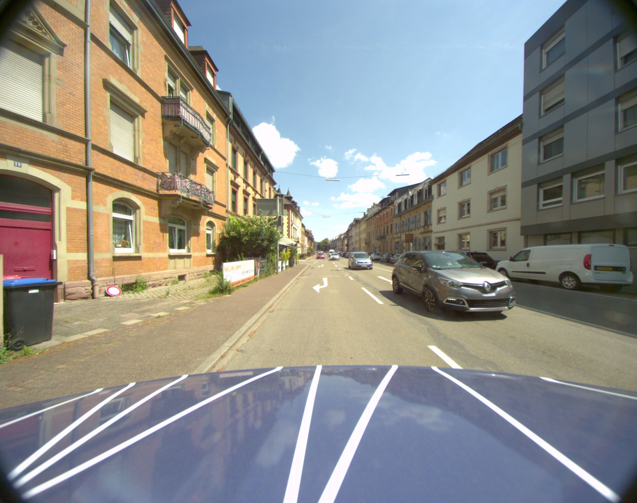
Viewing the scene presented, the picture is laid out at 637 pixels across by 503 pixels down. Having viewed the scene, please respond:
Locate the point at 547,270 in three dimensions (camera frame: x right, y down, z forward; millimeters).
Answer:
(9789, 685, 9595)

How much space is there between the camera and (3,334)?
3.31 meters

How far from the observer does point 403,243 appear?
122 ft

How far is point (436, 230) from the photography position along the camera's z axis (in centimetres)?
2605

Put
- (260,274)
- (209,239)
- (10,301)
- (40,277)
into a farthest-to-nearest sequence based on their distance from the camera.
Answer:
(209,239)
(260,274)
(40,277)
(10,301)

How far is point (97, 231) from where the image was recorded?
7.09m

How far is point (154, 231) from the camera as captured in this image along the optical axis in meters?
9.43

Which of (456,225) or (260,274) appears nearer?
(260,274)

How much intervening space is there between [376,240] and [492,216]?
36455 millimetres

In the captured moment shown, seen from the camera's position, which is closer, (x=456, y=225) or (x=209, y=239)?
(x=209, y=239)

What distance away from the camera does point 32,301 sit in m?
3.56

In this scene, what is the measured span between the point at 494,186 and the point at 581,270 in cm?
1138

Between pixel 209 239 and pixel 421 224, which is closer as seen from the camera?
pixel 209 239

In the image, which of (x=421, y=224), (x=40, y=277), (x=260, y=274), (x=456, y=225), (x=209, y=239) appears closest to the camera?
(x=40, y=277)

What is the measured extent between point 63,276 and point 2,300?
3.79 metres

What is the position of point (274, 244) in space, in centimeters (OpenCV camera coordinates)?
(-300, -62, 1483)

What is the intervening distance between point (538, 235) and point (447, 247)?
33.4 ft

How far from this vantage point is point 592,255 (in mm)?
8239

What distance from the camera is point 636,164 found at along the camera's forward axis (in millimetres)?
9389

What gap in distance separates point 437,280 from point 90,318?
8.62 meters

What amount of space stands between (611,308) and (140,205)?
15965 millimetres

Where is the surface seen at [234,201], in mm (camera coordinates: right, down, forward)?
(-6919, -4253, 18106)

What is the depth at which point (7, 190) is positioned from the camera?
21.4ft
